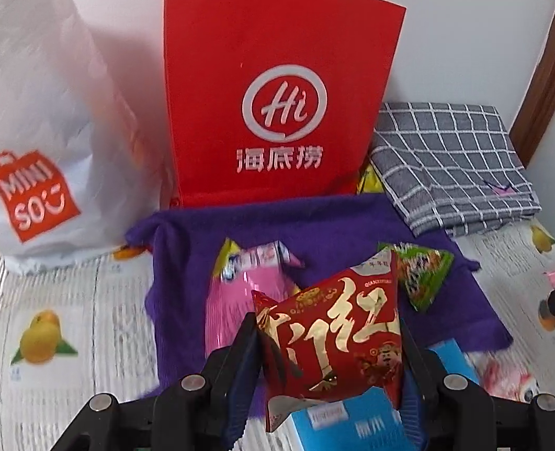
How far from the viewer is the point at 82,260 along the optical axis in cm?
33.0

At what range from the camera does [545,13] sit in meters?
0.357

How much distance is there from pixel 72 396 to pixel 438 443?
29.8 cm

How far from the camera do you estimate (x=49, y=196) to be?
9.96 inches

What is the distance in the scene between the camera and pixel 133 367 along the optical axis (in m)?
0.253

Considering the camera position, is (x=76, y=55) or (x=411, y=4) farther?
(x=411, y=4)

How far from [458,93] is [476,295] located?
379 mm

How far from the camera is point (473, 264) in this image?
1.042 feet

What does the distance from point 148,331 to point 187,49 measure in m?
0.255

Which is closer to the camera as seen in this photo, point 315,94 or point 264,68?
point 264,68

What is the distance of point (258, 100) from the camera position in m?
0.287

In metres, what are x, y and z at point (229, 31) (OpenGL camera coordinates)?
(-0.045, 0.161, -0.232)

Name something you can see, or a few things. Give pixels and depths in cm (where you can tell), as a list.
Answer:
- red paper bag [276,96]: 28.8 cm
- white plastic shopping bag [25,112]
- purple towel [329,227]: 38.9 cm
- pink packet [245,290]
- green packet [420,274]: 30.3 cm
- blue box [355,447]: 16.9 cm

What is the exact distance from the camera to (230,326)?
25.4cm

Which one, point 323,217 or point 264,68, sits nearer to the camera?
point 264,68

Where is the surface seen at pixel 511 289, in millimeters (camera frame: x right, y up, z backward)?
(309, -84, -341)

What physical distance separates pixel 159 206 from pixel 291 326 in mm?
304

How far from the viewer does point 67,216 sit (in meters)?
0.270
